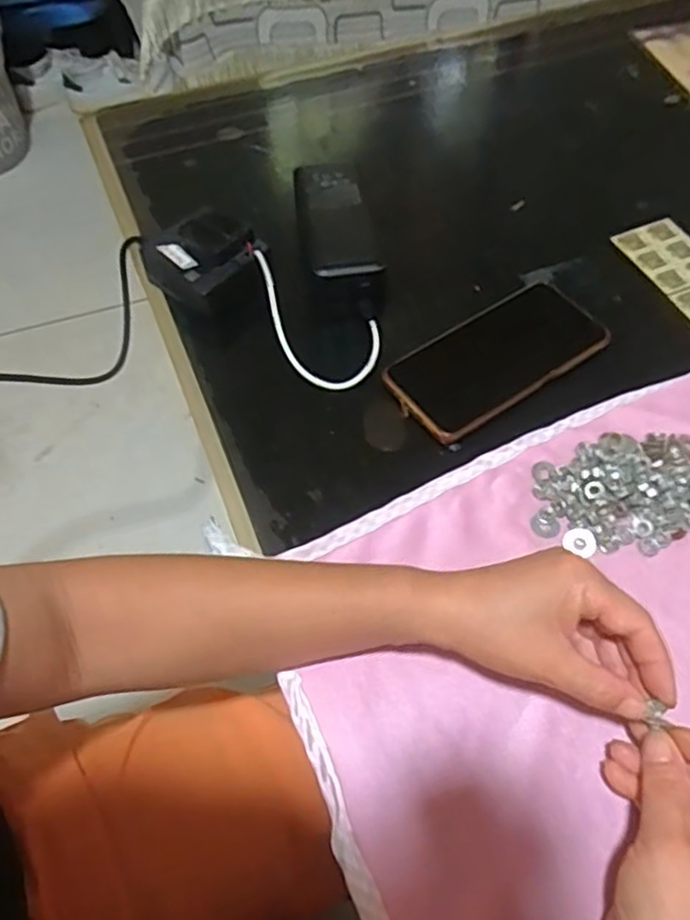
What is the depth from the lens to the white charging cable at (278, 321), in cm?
51.5
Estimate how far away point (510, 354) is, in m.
0.50
